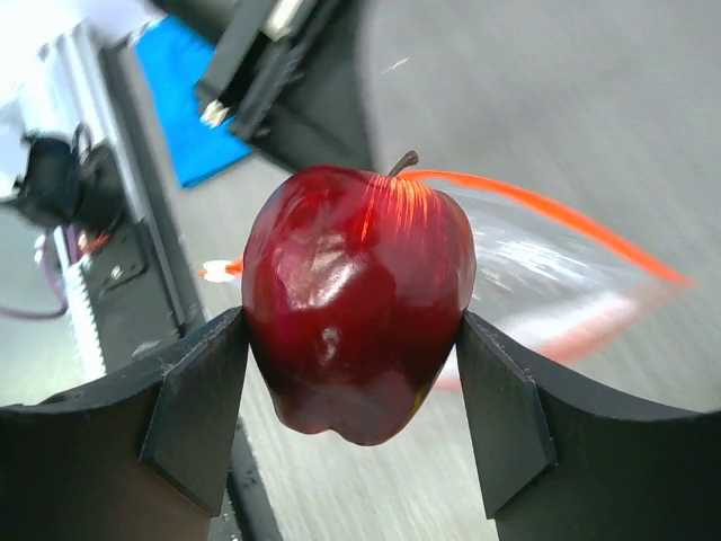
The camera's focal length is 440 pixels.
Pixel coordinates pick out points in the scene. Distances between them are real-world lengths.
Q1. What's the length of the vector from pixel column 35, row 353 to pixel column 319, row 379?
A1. Straight line: 23.5 inches.

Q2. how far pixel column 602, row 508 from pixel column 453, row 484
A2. Roughly 15.6 inches in a straight line.

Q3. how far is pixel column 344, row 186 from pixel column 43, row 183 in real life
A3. Best guess: 17.7 inches.

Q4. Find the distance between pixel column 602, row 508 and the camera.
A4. Close to 2.6 inches.

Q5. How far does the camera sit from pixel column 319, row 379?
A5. Approximately 4.7 inches.

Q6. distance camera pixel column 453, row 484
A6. Its depth is about 16.5 inches.

